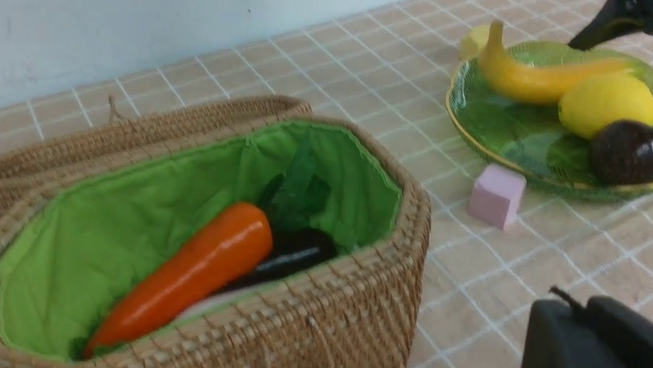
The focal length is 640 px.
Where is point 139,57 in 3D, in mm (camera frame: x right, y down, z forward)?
(-230, -155, 790)

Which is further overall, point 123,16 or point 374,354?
point 123,16

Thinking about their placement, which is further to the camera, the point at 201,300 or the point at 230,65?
the point at 230,65

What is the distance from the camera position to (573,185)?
0.564 metres

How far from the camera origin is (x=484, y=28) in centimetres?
77.1

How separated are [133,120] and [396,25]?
40.3 cm

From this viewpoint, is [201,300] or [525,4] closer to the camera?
[201,300]

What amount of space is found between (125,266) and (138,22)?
1.315 feet

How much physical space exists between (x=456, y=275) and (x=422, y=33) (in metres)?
0.425

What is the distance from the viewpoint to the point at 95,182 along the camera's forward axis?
0.423 m

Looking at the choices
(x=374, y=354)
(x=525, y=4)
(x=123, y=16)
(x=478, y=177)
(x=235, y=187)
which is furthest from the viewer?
(x=525, y=4)

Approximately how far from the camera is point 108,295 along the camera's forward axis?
449 mm

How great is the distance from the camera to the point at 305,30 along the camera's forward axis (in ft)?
2.787

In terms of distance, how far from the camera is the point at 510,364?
45.2cm

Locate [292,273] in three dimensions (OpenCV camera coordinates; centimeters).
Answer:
(-2.5, 6.5, 46.6)

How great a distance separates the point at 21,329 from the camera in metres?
0.370

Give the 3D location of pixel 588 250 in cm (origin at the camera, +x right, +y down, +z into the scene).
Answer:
(21.9, 5.5, 53.7)

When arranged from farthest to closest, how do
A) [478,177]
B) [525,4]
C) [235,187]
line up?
[525,4] → [478,177] → [235,187]

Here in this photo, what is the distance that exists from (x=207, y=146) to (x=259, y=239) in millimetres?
75

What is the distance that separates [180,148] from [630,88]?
41.2cm

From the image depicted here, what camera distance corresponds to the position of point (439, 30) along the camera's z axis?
84.8cm

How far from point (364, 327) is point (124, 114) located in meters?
0.434

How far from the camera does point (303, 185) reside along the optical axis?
0.482 meters
